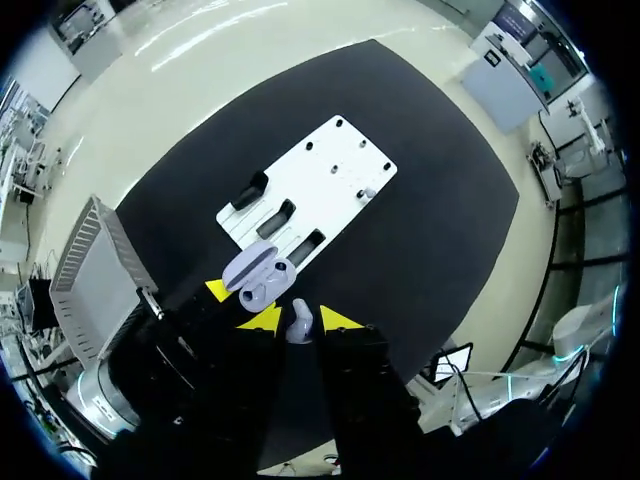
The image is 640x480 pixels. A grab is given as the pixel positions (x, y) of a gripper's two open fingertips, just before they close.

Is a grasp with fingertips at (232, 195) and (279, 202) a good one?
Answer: No

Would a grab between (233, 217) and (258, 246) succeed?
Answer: No

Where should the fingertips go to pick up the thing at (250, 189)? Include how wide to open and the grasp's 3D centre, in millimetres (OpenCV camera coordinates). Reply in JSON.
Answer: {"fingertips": [[235, 215], [270, 178]], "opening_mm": 81, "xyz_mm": [-87, -58, 323]}

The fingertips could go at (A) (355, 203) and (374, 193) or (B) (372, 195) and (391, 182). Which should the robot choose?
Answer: A

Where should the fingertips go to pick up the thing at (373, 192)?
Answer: [[354, 184], [372, 209]]

